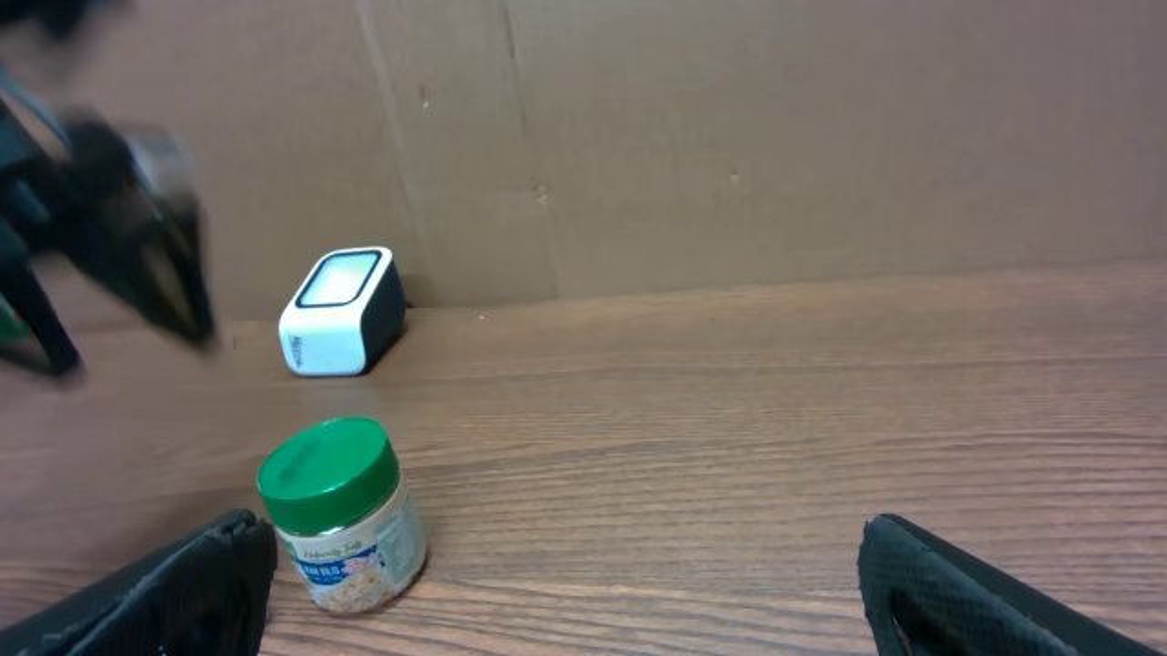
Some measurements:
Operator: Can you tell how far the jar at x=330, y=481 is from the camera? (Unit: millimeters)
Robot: Its depth is about 283 mm.
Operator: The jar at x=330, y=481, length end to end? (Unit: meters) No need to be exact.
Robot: It comes to about 0.10 m.
